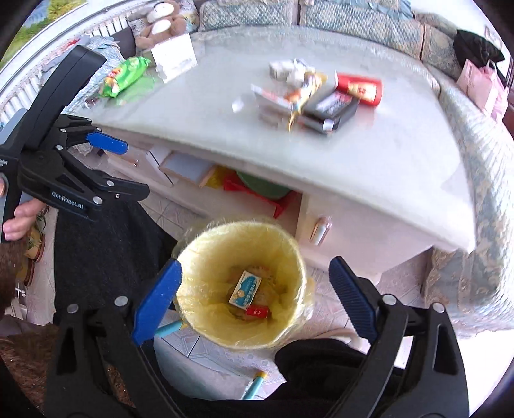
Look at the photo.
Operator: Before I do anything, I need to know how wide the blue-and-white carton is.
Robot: approximately 6.3 cm
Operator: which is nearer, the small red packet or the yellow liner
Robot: the yellow liner
